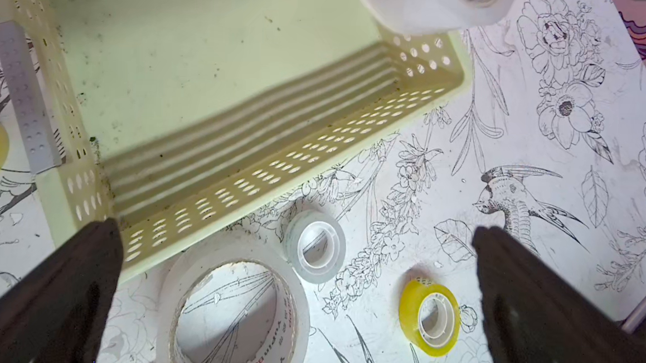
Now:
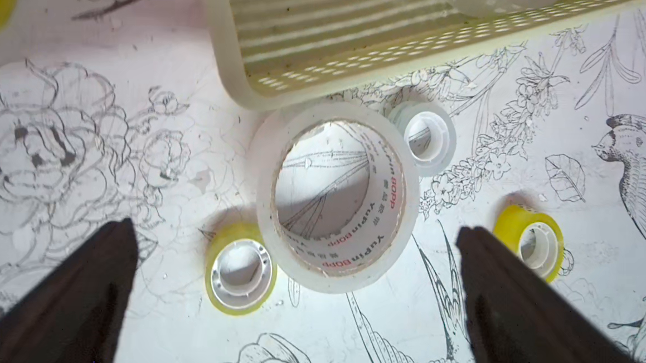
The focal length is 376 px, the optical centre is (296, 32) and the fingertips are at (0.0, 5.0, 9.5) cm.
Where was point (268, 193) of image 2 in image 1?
[167, 353]
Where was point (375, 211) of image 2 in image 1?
[280, 329]
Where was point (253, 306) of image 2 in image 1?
out of view
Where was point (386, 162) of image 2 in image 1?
[280, 284]
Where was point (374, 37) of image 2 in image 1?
[245, 161]
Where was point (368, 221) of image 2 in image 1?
[276, 341]
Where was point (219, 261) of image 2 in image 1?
out of view
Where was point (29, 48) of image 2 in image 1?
out of view
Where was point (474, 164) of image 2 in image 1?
[371, 252]
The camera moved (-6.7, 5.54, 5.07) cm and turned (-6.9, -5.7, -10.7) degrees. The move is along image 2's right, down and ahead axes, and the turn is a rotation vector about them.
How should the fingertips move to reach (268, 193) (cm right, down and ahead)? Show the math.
Match in image 1: (167, 353)
Lens distortion: small
With the camera's turn undone = (167, 353) rotated by (6.9, 5.7, 10.7) degrees = (170, 251)
Shift in x = 170 - 268 = -98 px
Pixels from centre = 170 - 296 = -126 px
Depth = (focal length * move right - pixels from centre * move ahead) / shift = (376 * (-6.7) - (-126) * 5.07) / (-98) = (-2519.2 - (-638.82)) / (-98) = -1880.38 / (-98) = 19.2 cm
Right of the camera: about -1.4 cm
Down from the camera: about 7.7 cm
From the fingertips = (right, down, depth) - fingertips = (-1.4, 7.7, 19.2) - (0.0, 5.0, 9.5) = (-1.4, 2.7, 9.7) cm
Would the fingertips close on that exact spot? no
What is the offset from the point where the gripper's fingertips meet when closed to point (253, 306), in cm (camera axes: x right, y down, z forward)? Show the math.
Match in image 1: out of view, so can't triangulate
Estimated depth: about 22.0 cm
Right of the camera: about -2.5 cm
Down from the camera: about 15.1 cm
From the fingertips = (right, down, depth) - fingertips = (-2.5, 15.1, 22.0) - (0.0, 5.0, 9.5) = (-2.5, 10.1, 12.5) cm
Would the fingertips close on that exact spot? no
